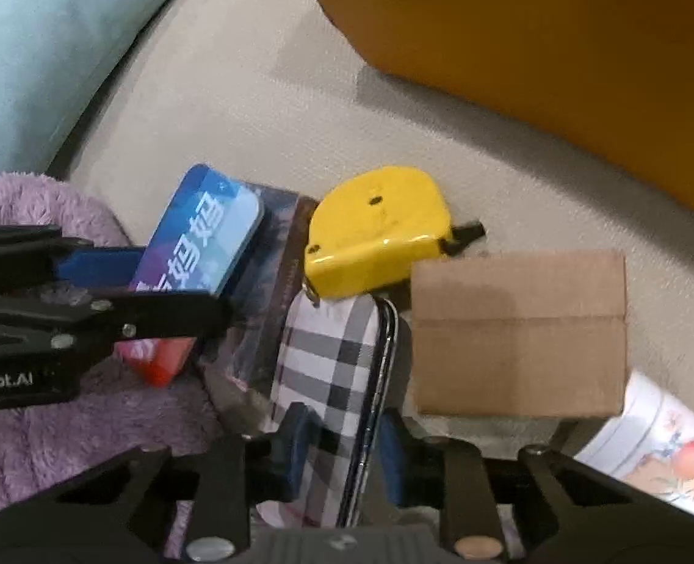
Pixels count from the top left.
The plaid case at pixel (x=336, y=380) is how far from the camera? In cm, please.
15.2 centimeters from the camera.
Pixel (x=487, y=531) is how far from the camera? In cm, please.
6.0 centimeters from the camera.
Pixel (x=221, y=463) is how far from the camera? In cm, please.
8.2 centimeters from the camera.
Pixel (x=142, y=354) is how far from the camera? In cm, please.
17.3 centimeters from the camera.
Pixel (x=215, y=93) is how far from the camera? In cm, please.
23.9 centimeters from the camera.
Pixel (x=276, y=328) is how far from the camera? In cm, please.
17.0 centimeters from the camera.
